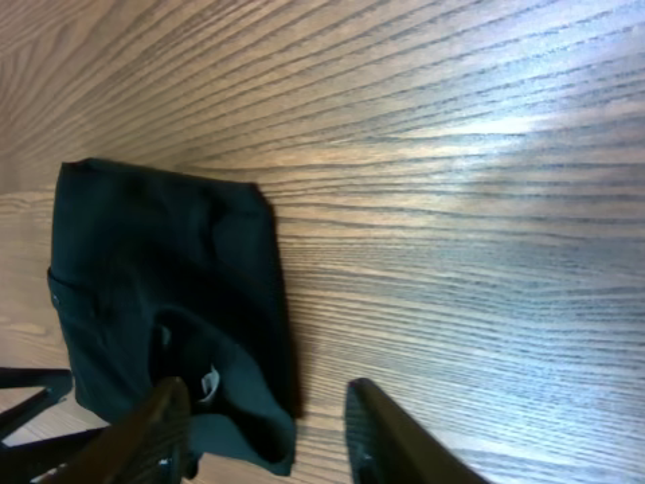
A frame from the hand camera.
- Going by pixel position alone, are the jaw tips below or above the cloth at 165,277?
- Below.
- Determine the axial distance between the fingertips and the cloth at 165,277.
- 173 millimetres.
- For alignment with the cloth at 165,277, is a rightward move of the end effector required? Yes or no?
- No.
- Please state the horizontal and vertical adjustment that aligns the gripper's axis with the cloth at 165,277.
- Left 65 millimetres, down 67 millimetres.
